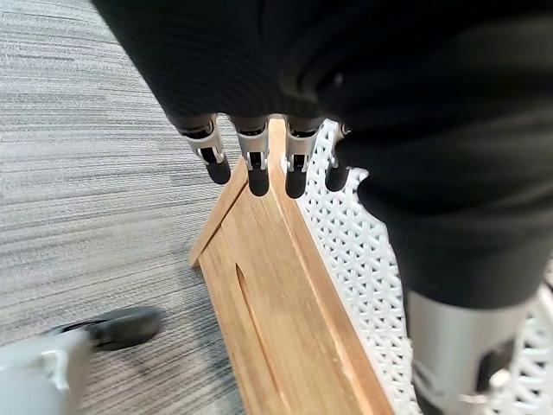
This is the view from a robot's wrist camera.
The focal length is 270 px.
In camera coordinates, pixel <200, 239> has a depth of 52.3 centimeters.
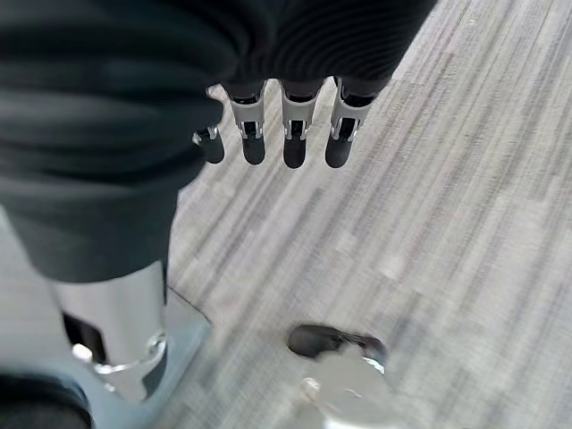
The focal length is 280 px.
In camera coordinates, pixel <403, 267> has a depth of 55.9 centimeters.
